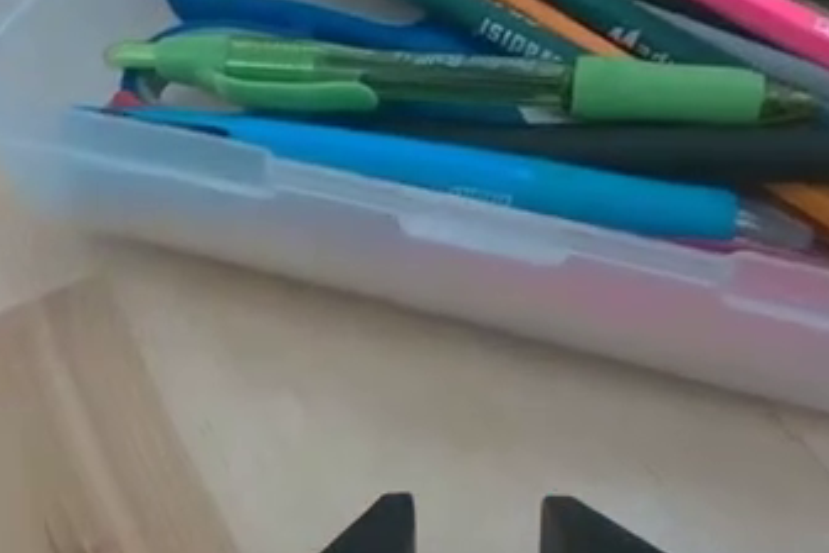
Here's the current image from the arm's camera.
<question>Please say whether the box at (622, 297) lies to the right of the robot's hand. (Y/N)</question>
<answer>Y</answer>
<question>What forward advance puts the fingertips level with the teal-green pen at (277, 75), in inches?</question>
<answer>3.0 inches</answer>
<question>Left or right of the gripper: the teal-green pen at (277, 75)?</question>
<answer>left</answer>
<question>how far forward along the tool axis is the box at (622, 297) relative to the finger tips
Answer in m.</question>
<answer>0.029 metres</answer>
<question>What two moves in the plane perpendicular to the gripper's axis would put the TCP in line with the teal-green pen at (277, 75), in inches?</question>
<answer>left: 1.4 inches; up: 2.3 inches</answer>
